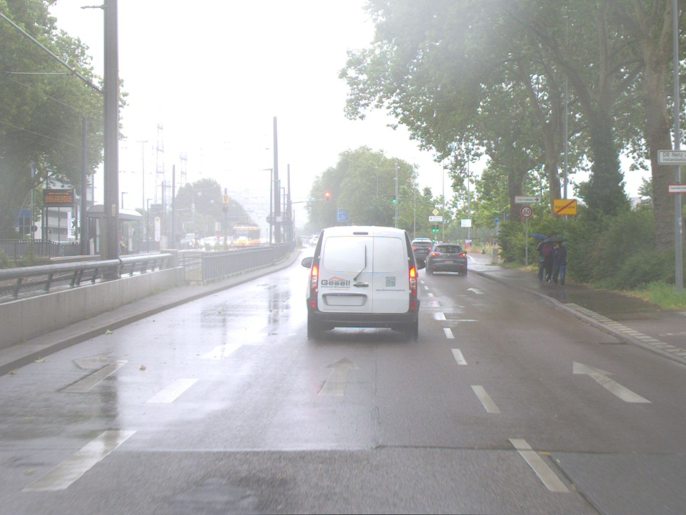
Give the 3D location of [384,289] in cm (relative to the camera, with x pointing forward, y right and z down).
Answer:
(2184, 62, 47)

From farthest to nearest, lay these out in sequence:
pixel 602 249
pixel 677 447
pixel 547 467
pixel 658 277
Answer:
1. pixel 602 249
2. pixel 658 277
3. pixel 677 447
4. pixel 547 467

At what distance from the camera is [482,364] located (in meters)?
18.5

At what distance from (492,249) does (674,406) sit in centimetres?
5654

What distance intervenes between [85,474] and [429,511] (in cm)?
251

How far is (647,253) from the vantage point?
41.3m

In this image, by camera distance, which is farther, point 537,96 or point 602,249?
point 537,96

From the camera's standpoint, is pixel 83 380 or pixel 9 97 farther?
pixel 9 97

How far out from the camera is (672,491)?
9.09 m

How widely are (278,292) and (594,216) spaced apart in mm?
31292

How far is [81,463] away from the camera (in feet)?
32.6

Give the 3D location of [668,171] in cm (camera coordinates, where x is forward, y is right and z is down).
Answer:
(3631, 808, -213)

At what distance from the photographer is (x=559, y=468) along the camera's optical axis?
10.1m

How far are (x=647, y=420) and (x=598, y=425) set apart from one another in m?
0.72

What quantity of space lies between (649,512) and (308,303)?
45.7 feet

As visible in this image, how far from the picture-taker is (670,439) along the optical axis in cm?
1187

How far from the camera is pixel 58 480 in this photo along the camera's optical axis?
911 centimetres

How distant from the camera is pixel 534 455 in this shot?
10.5m

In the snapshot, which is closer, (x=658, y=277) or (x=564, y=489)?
(x=564, y=489)

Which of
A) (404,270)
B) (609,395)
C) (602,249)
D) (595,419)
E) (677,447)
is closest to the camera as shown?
(677,447)

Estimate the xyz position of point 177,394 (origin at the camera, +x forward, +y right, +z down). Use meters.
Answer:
(14.37, -1.62, 1.33)

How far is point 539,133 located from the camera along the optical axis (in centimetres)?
6733

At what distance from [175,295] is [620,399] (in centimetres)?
2133
